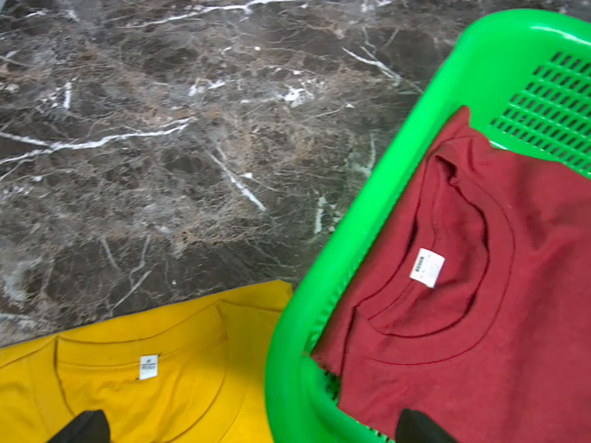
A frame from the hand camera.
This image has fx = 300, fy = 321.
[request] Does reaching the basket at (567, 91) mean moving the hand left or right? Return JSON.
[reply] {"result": "right"}
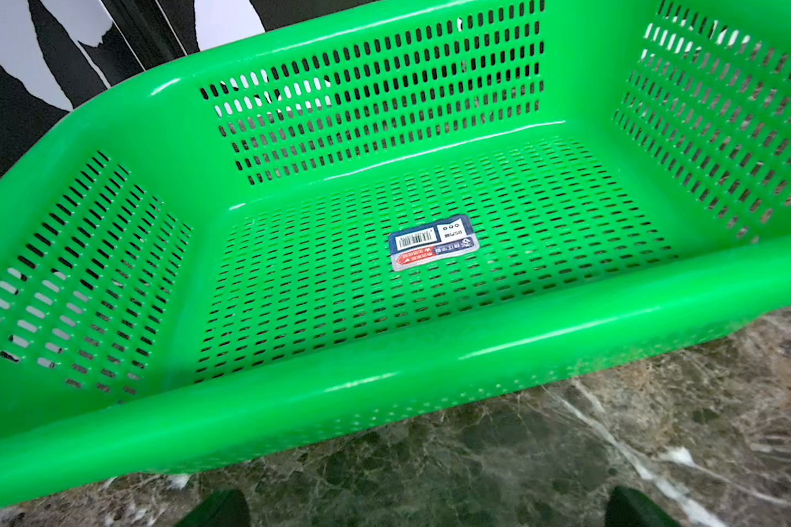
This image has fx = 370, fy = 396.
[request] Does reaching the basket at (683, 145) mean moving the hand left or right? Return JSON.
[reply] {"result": "right"}
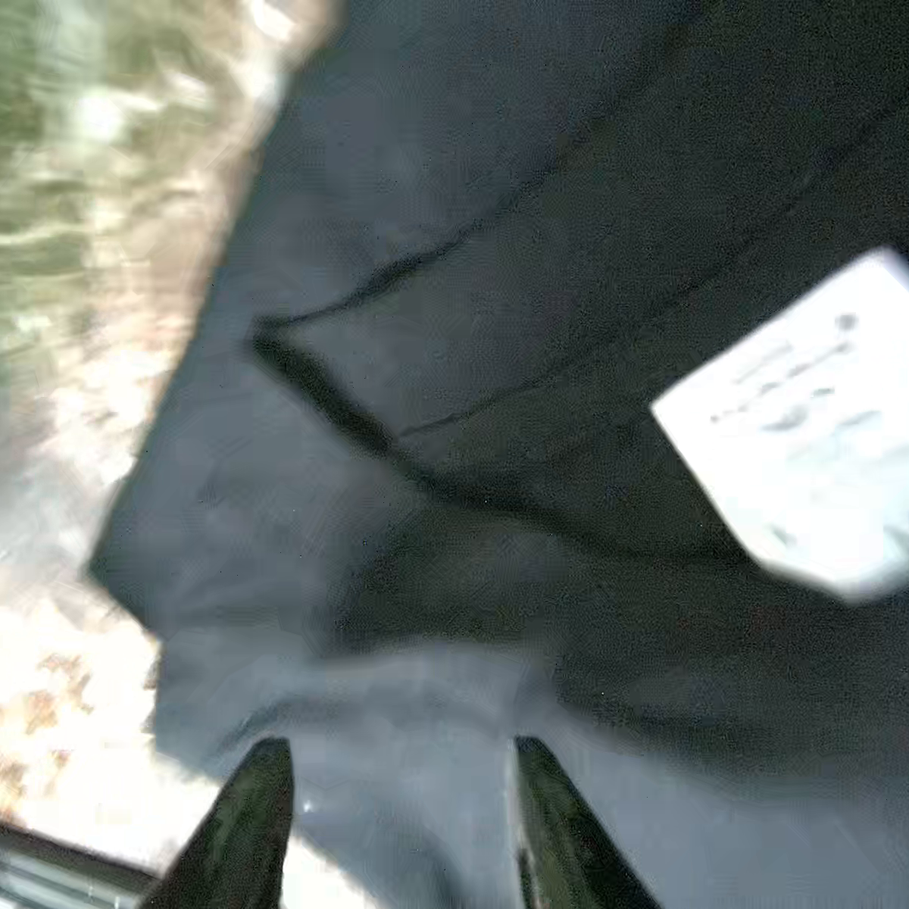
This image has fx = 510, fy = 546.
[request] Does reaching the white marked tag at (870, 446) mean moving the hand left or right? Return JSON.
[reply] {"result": "right"}
